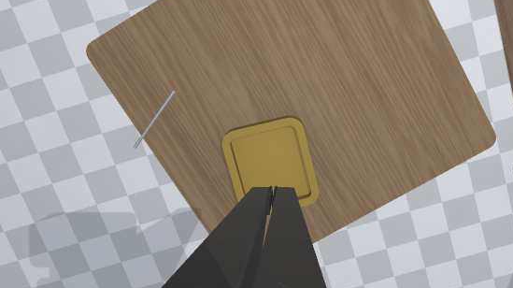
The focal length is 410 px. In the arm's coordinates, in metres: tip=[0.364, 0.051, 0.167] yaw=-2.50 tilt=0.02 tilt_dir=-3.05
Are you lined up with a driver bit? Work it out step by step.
Driver bit: pixel (154, 119)
Where the gripper would land: (285, 93)
Gap right in the image ≈ -0.131 m
Gap up in the image ≈ -0.027 m
Image right, in the arm's axes = (cos(yaw), sin(yaw)) = (cos(-2.50), sin(-2.50)) = (-0.801, -0.598)
Image up, in the arm's axes = (-sin(yaw), cos(yaw)) = (0.598, -0.801)
Move = gap right × image right + gap up × image up = -0.131 × (-0.801, -0.598) + (-0.027) × (0.598, -0.801) = (0.089, 0.100) m
Goal = tip + move = (0.364, 0.051) + (0.089, 0.100) = (0.453, 0.151) m
Distance to move = √(0.089² + 0.100²) = 0.134 m
Lined up (within 0.02 m)? 0.134 ≥ 0.02, so no
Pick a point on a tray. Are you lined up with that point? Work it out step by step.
Tray: pixel (271, 158)
Where the gripper would land: (285, 93)
Gap right in the image ≈ -0.014 m
Gap up in the image ≈ -0.067 m
Image right, in the arm's axes = (cos(yaw), sin(yaw)) = (cos(-2.50), sin(-2.50)) = (-0.801, -0.598)
Image up, in the arm's axes = (-sin(yaw), cos(yaw)) = (0.598, -0.801)
Move = gap right × image right + gap up × image up = -0.014 × (-0.801, -0.598) + (-0.067) × (0.598, -0.801) = (-0.029, 0.062) m
Goal = tip + move = (0.364, 0.051) + (-0.029, 0.062) = (0.335, 0.113) m
Distance to move = √((-0.029)² + 0.062²) = 0.068 m
Lined up (within 0.02 m)? 0.068 ≥ 0.02, so no
